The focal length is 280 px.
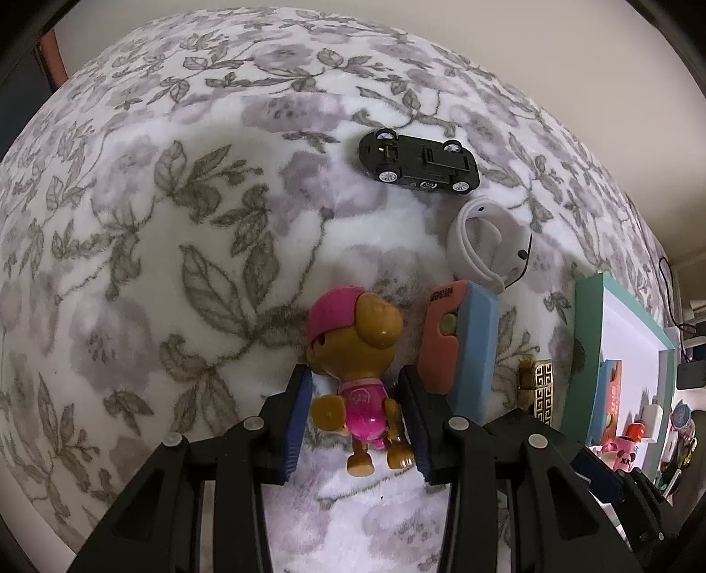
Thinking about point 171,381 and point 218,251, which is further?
point 218,251

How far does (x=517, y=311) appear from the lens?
0.498 feet

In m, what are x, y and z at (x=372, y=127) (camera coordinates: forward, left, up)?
(0.169, -0.014, 0.112)

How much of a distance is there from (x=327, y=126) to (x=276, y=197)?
6.8 centimetres

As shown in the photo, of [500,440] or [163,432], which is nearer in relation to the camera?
[500,440]

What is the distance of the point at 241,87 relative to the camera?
16.9 centimetres

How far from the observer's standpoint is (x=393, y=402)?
92mm

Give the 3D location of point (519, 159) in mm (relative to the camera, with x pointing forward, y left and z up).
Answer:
(198, -152, 119)

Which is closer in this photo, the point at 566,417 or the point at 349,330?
the point at 349,330

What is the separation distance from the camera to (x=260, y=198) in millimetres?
141

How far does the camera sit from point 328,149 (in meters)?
0.159

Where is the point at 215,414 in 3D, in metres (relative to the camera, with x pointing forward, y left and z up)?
(0.107, 0.065, -0.059)

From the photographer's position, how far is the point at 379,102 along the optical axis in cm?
17.5

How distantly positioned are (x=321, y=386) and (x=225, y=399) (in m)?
0.047

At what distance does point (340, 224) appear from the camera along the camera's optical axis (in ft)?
0.475

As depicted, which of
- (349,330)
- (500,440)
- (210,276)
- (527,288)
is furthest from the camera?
(527,288)

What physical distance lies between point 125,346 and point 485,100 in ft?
1.216

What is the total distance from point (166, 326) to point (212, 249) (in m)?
0.046

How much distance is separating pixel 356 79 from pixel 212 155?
0.468 feet

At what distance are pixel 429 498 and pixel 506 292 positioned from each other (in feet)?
0.429

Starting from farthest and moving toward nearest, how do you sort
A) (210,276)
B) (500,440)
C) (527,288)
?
(527,288) > (210,276) > (500,440)

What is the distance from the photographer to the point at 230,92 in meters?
0.166

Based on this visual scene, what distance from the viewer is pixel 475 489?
0.150ft
